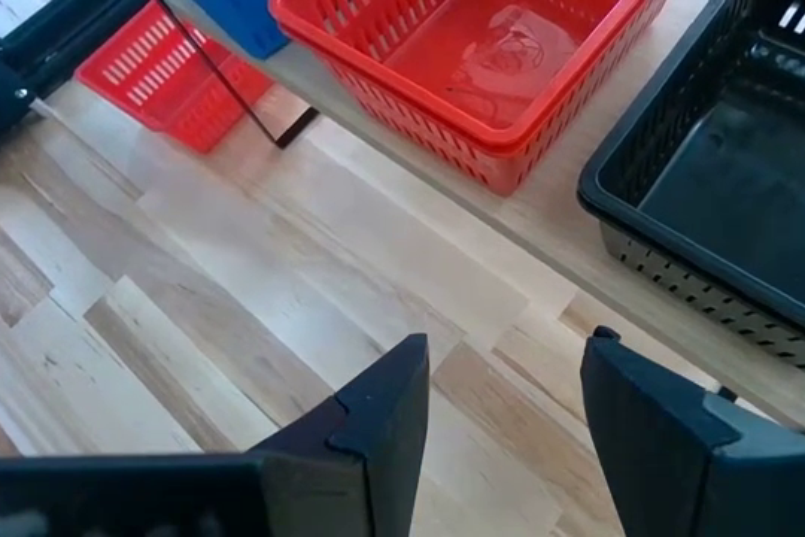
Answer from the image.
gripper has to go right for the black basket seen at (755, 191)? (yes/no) Yes
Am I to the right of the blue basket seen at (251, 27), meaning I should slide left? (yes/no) Yes
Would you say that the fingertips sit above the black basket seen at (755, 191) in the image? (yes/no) No
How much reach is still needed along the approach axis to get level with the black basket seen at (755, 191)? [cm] 9.4 centimeters
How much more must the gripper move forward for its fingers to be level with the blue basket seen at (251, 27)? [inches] 6.5 inches
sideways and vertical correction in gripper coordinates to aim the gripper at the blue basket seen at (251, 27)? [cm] Left by 11.5 centimeters / up by 8.5 centimeters
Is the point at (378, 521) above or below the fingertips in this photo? Below
